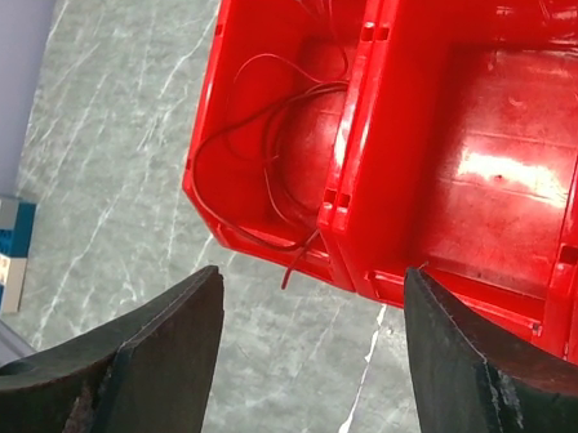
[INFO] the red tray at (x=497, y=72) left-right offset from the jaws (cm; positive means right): 10
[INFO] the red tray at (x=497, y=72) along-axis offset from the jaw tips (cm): 18
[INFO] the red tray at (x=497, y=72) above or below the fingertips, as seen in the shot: above
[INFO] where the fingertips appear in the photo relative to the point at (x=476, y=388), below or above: above
